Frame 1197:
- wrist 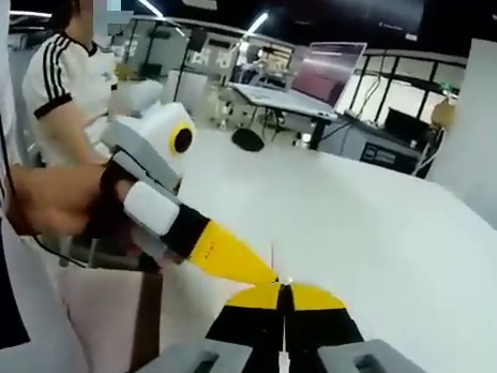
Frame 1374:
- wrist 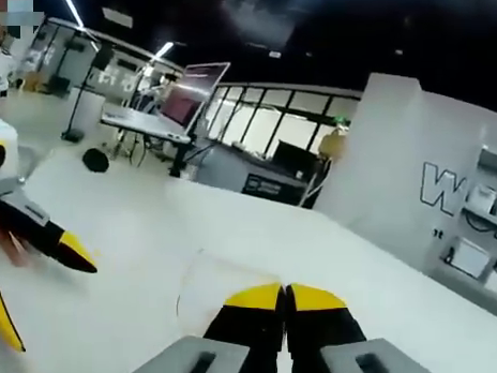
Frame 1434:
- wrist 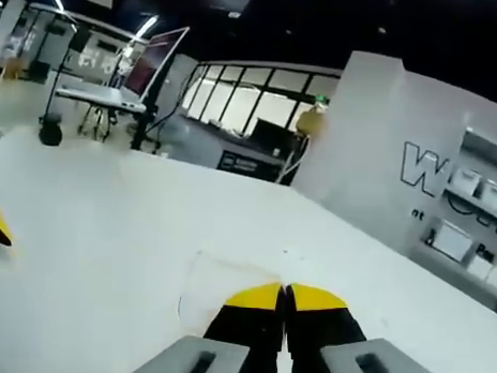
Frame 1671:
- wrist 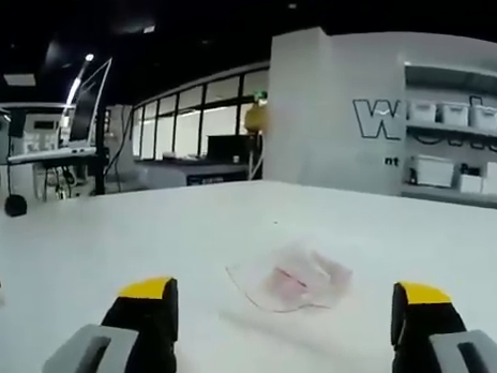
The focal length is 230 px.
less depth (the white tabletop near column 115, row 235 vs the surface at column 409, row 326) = the surface at column 409, row 326
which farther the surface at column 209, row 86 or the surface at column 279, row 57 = the surface at column 209, row 86
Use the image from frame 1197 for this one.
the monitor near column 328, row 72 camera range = 63 centimeters
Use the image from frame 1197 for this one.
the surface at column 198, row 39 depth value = 294 centimeters
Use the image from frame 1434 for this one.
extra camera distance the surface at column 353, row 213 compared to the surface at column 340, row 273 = 203 centimeters
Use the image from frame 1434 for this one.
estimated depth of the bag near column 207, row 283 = 26 centimeters
